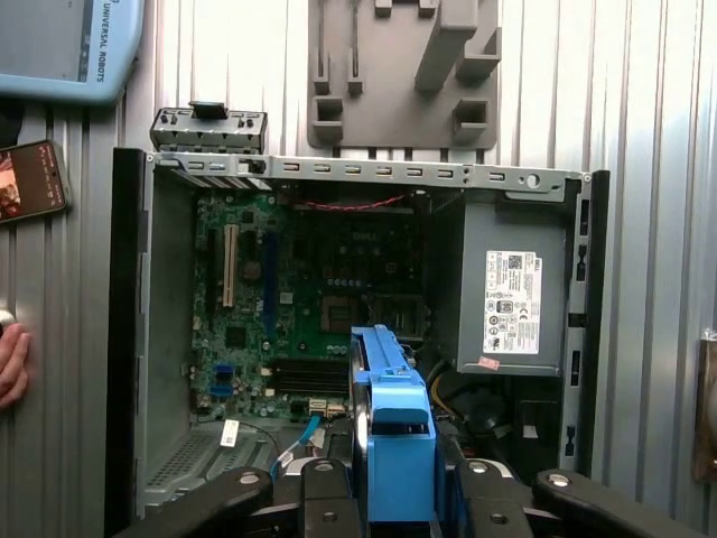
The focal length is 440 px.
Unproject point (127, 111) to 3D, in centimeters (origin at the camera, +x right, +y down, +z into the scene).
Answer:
(-25.5, -17.9, 48.3)

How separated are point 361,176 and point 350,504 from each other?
0.817 feet

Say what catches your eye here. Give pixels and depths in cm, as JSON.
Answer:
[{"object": "motherboard", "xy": [315, 291], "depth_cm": 47.1}, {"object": "disk", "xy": [392, 426], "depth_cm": 13.8}, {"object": "phone", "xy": [28, 181], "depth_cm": 47.2}]

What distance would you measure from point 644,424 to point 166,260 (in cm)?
54.1

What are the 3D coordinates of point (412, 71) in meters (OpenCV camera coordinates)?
(0.059, -0.221, 0.479)

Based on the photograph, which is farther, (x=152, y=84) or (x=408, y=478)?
(x=152, y=84)

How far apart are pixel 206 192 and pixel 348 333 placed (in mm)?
212

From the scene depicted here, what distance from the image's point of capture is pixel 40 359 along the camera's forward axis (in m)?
0.489

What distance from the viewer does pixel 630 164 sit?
48.9 centimetres

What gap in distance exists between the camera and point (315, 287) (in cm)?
47.1

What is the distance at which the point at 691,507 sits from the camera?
0.501 meters

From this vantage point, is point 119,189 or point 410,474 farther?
point 119,189

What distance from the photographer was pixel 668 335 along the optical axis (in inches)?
19.43

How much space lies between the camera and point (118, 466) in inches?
12.53

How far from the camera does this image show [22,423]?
49.0cm

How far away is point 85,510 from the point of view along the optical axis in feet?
1.617

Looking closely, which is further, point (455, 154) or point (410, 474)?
point (455, 154)

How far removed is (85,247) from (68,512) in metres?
0.299
